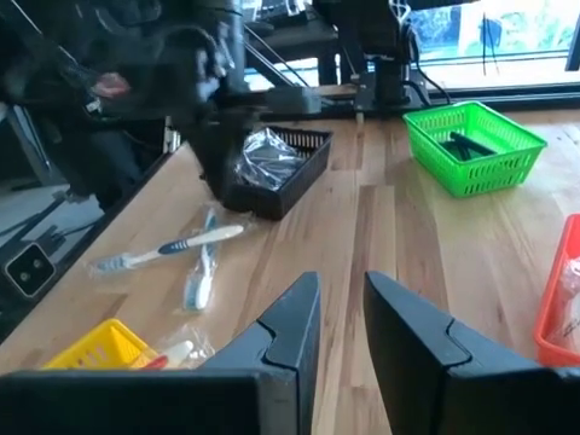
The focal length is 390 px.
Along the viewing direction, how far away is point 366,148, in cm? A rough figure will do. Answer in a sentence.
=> In camera coordinates, point 366,148 has a depth of 58 cm.
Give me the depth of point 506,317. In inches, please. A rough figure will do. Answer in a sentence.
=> The camera sees point 506,317 at a depth of 12 in.
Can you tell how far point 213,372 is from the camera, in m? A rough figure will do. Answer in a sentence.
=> The camera is separated from point 213,372 by 0.04 m.
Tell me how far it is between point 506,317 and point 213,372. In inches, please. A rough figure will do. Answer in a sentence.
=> The vector from point 506,317 to point 213,372 has a length of 13 in.
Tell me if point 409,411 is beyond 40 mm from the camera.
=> yes
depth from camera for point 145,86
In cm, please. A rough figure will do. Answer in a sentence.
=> Along the camera's viewing axis, point 145,86 is 30 cm out.
